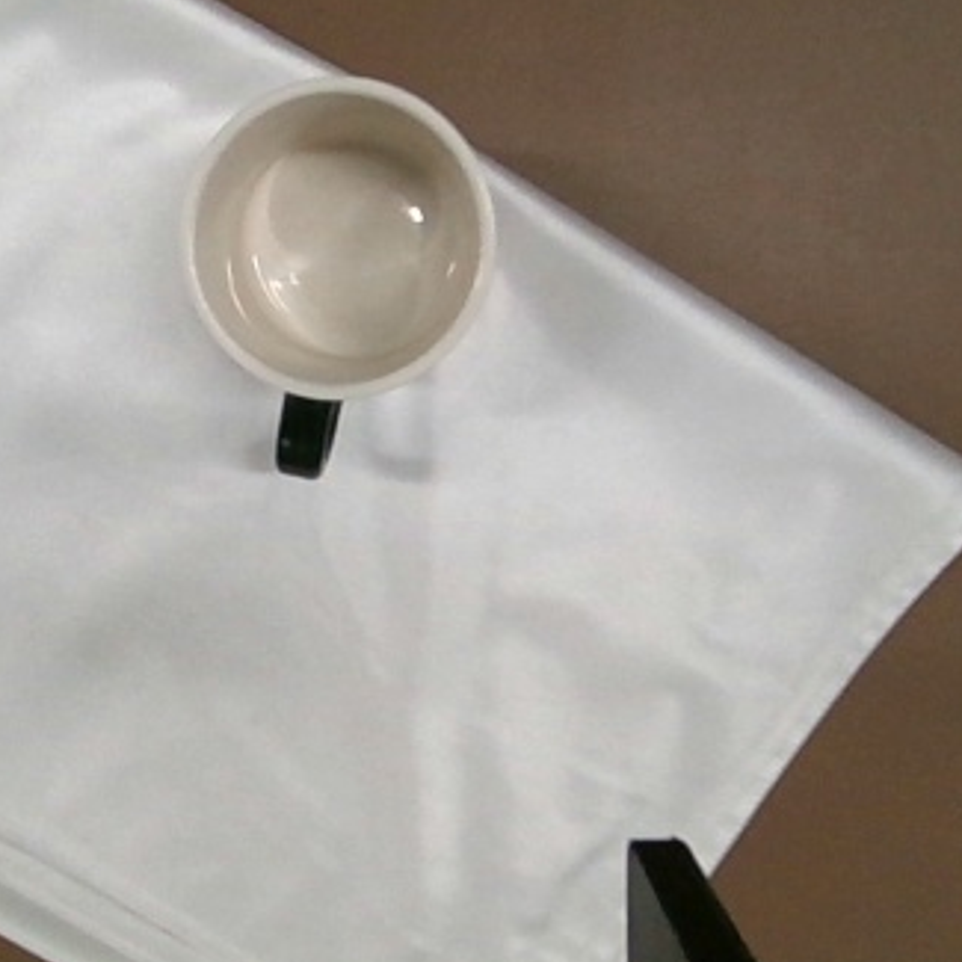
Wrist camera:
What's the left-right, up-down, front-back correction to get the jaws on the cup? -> Right 0.003 m, up 0.115 m, forward 0.272 m.
